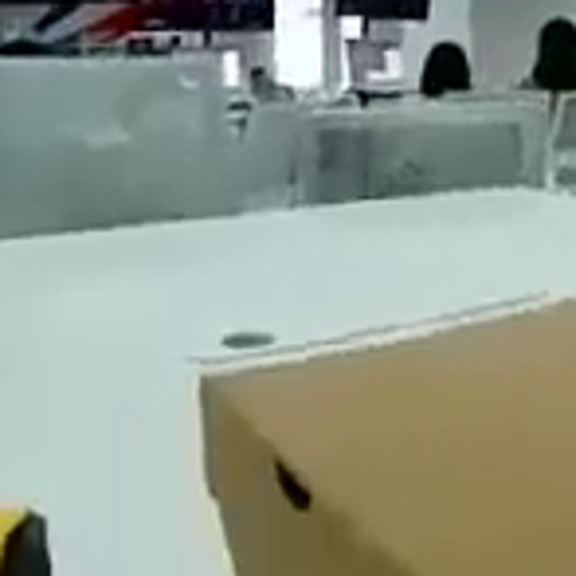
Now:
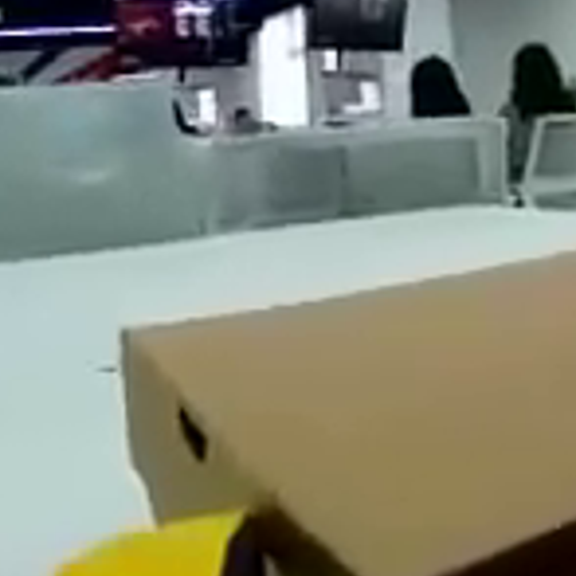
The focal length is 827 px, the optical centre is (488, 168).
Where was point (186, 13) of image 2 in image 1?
out of view
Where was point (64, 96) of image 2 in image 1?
[98, 65]
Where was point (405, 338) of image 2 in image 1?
out of view
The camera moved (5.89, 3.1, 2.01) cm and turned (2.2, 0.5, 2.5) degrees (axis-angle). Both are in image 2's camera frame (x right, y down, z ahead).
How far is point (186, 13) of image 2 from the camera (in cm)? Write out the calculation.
Match in image 1: out of view, so can't triangulate
Depth by eye ≈ 352.7 cm
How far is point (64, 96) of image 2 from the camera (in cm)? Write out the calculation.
Match in image 1: (98, 65)
Lens distortion: too large to triangulate
Depth by eye ≈ 113.1 cm
